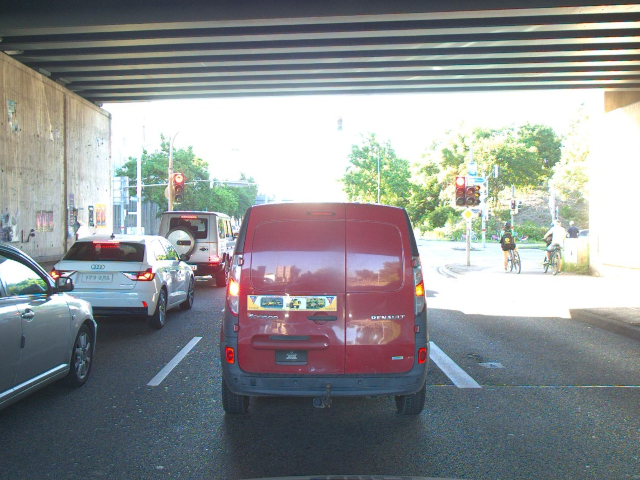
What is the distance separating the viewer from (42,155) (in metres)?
14.9

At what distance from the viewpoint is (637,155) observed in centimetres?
1707

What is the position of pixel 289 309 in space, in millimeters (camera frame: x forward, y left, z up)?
(5052, 235, -520)

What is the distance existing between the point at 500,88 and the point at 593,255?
5.79 meters

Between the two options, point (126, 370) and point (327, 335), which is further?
point (126, 370)

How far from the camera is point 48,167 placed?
50.3ft

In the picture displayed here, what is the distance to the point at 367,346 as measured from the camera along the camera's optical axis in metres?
5.07

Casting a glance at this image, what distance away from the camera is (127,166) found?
244 feet

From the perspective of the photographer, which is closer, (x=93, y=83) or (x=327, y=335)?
(x=327, y=335)

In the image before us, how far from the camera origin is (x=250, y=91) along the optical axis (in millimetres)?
18340

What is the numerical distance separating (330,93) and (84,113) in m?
6.89

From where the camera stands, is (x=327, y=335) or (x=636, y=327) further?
(x=636, y=327)

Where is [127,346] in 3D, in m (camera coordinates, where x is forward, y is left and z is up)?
(8.69, 2.57, -1.36)

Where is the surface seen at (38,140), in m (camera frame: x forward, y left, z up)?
(14.74, 6.40, 2.15)

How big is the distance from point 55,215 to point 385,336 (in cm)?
1275

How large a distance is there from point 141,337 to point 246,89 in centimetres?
1027

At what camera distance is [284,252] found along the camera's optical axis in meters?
5.09

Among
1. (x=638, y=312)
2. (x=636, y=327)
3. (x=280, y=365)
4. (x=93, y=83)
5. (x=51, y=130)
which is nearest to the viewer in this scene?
(x=280, y=365)

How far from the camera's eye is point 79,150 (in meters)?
17.4

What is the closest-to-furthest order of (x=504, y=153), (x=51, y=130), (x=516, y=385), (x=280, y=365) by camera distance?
(x=280, y=365) < (x=516, y=385) < (x=51, y=130) < (x=504, y=153)

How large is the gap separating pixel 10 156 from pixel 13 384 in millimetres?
9781

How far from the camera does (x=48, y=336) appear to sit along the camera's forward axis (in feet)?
18.0

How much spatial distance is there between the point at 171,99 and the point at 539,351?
14301 millimetres
